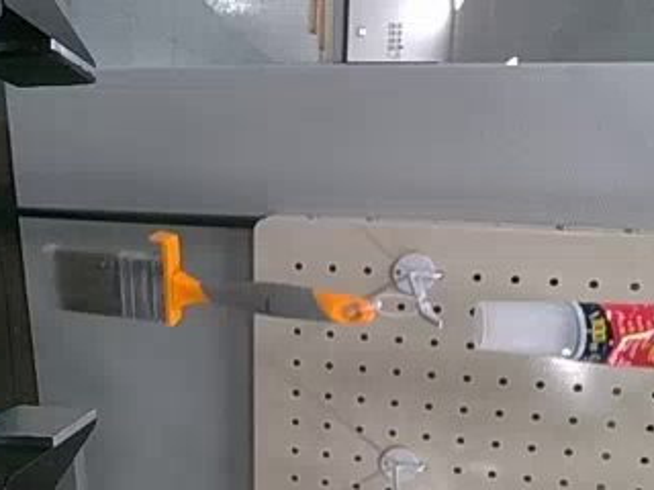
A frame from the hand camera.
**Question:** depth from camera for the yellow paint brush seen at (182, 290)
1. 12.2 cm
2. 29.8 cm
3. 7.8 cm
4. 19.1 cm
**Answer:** 2

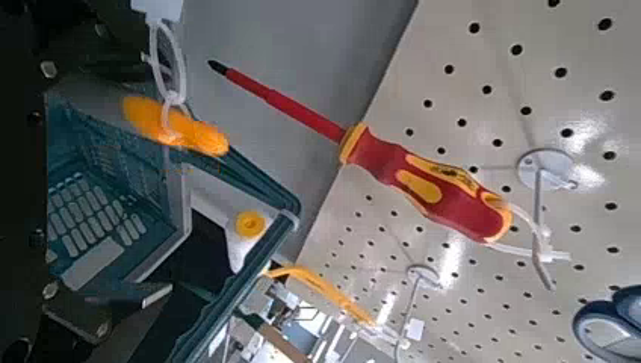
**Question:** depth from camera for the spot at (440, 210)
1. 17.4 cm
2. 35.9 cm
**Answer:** 1

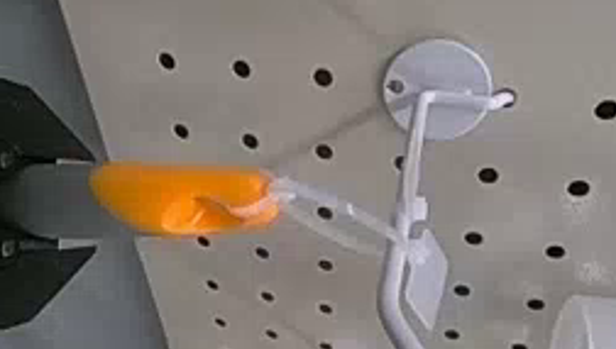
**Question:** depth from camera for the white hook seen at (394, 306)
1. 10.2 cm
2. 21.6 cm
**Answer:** 1

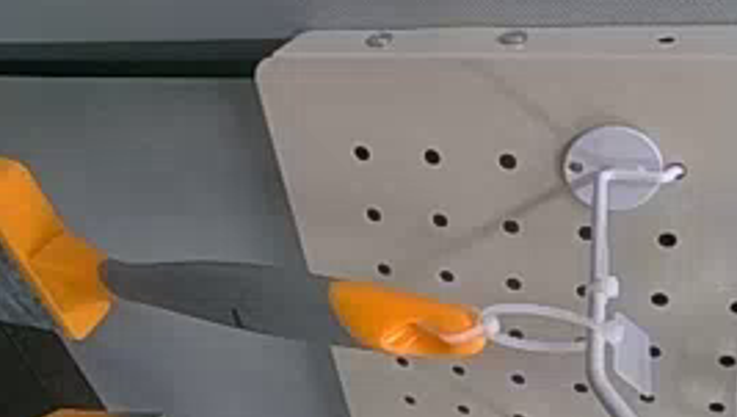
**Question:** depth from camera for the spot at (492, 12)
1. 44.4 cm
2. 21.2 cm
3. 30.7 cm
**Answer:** 2

